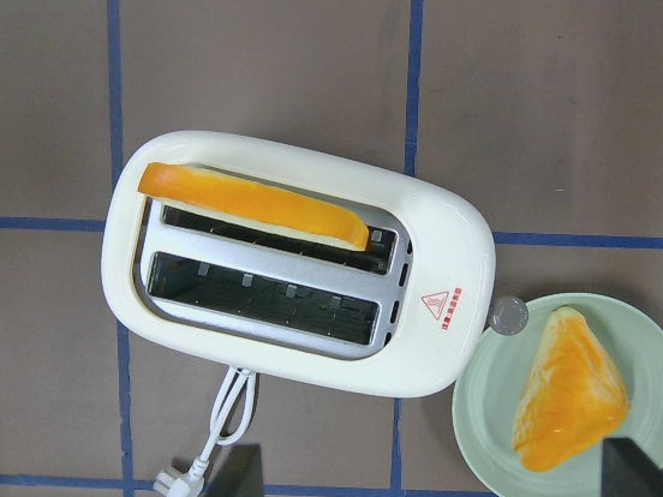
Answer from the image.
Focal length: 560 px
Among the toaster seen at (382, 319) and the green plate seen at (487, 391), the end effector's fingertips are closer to the toaster.
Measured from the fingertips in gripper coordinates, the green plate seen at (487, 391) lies 7.5 cm right, 10.2 cm down and 32.2 cm forward.
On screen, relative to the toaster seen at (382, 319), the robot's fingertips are lower.
